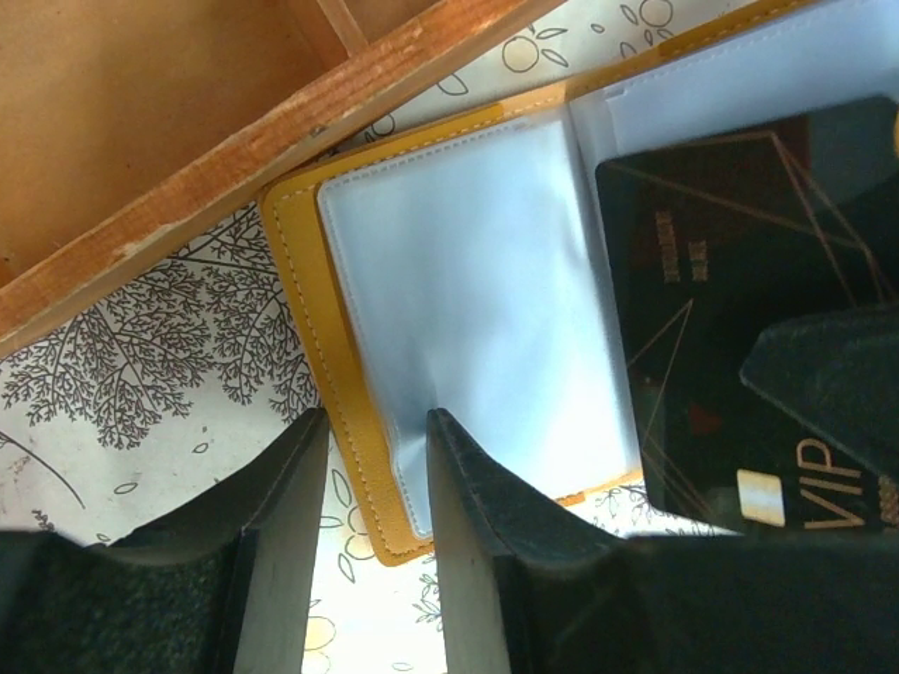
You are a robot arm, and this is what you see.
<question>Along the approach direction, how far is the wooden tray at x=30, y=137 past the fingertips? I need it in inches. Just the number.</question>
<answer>1.3</answer>
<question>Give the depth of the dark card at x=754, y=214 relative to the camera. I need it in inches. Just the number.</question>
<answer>4.3</answer>
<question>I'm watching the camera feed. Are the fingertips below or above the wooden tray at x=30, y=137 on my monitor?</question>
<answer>below</answer>
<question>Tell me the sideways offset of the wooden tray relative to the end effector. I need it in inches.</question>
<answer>left by 2.9</answer>
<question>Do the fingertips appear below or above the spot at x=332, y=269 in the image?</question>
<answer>below</answer>
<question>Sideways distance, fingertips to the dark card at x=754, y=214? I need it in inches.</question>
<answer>right by 2.7</answer>
